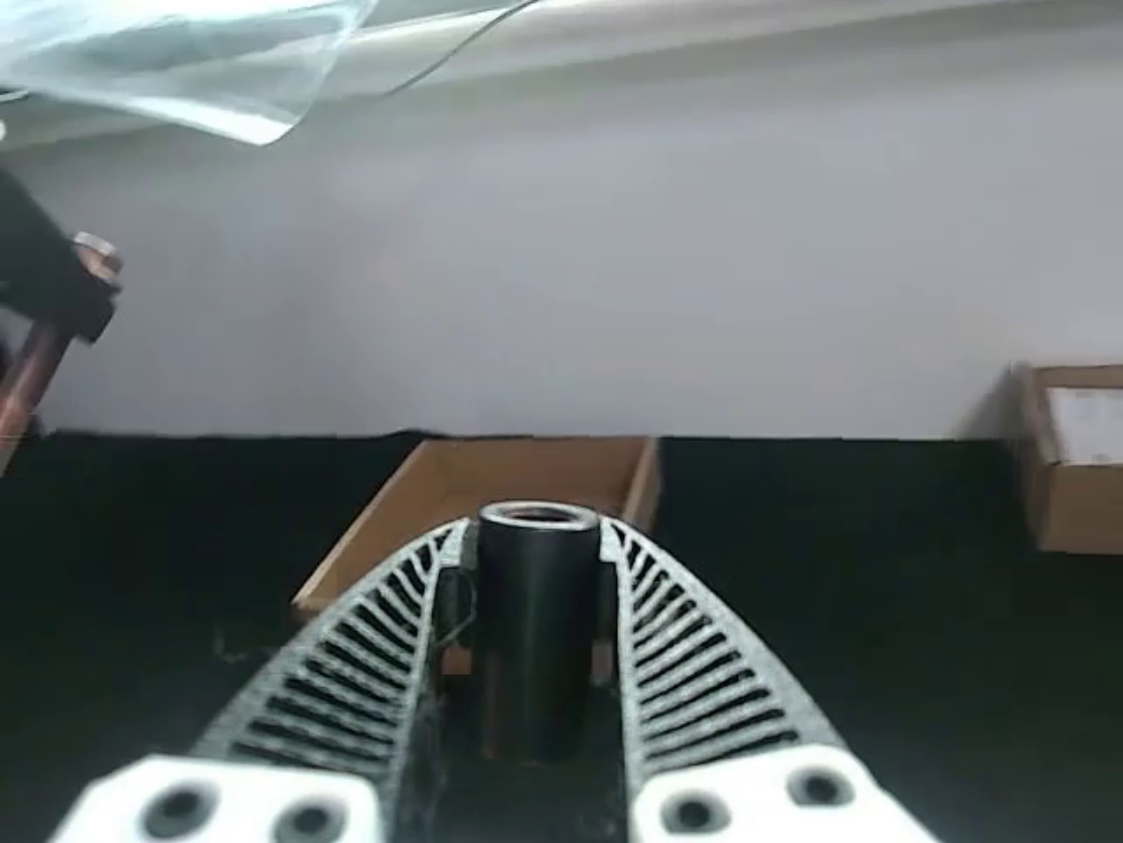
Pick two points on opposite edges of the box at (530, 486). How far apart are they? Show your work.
True size ≈ 17.5 cm
Edge pixels: (342, 534), (657, 454)
Apparent size = sqrt((657 - 342)^2 + (534 - 454)^2) = 325 px
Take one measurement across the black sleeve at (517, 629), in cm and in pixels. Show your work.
True size ≈ 1.9 cm
Edge pixels: (471, 626), (595, 636)
Apparent size = sqrt((595 - 471)^2 + (636 - 626)^2) = 124 px
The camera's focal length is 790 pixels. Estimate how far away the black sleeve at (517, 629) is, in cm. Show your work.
Distance = focal length * true size / apparent size = 790 * 1.9 / 124 = 12.1 cm
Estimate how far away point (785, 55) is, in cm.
40.9
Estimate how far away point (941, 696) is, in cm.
31.8
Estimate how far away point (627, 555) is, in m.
0.123
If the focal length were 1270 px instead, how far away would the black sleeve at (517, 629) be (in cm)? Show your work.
Distance = focal length * true size / apparent size = 1270 * 1.9 / 124 = 19.5 cm
